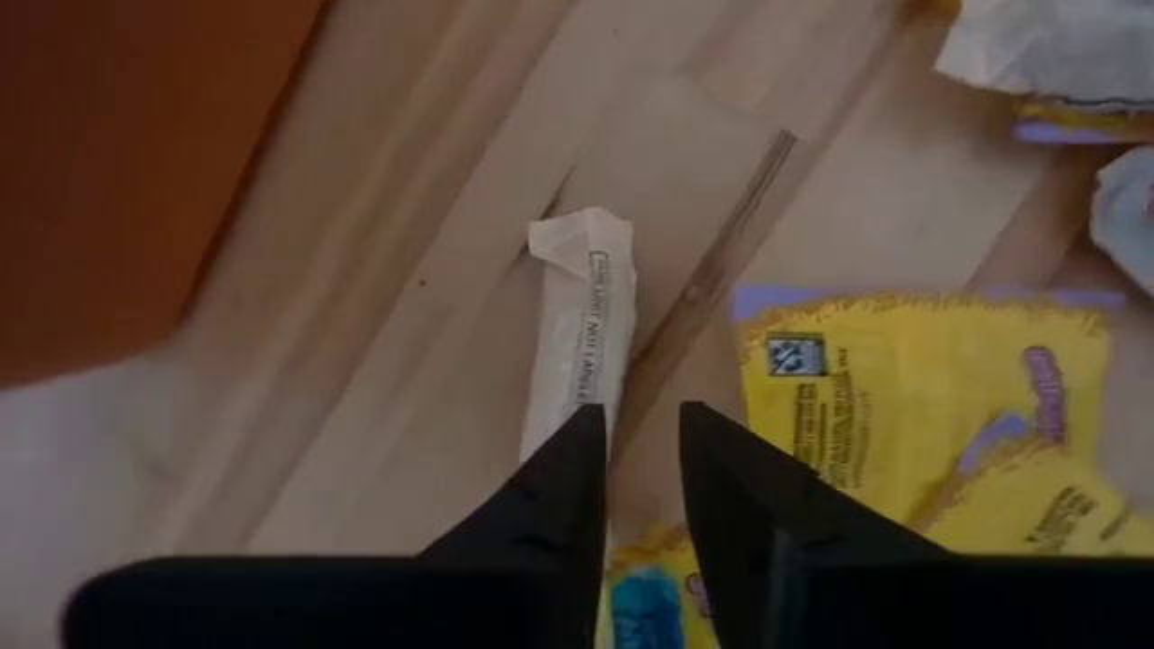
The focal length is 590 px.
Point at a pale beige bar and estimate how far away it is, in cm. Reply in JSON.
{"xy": [576, 309], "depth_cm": 14.2}
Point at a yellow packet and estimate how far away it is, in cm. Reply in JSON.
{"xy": [902, 415], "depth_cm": 12.4}
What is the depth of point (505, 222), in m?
0.147
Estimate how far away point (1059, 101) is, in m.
0.117
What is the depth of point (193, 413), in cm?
15.9
